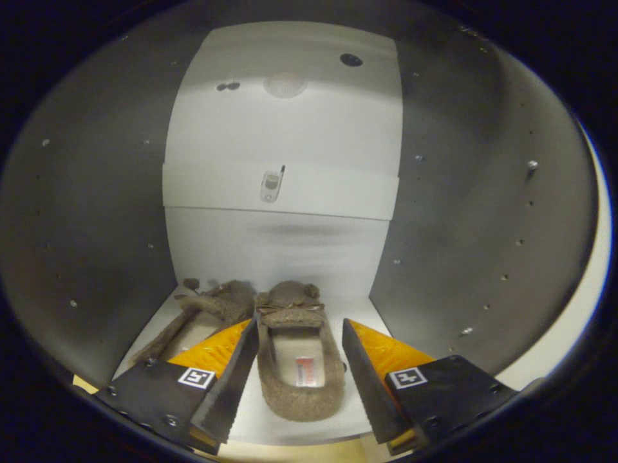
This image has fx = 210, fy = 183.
The estimated depth of pixel (461, 302) from the camera is 13.7 cm.
The estimated depth of pixel (437, 339) from the camera is 15.3 cm.
The estimated depth of pixel (486, 208) from the camera is 12.1 cm.
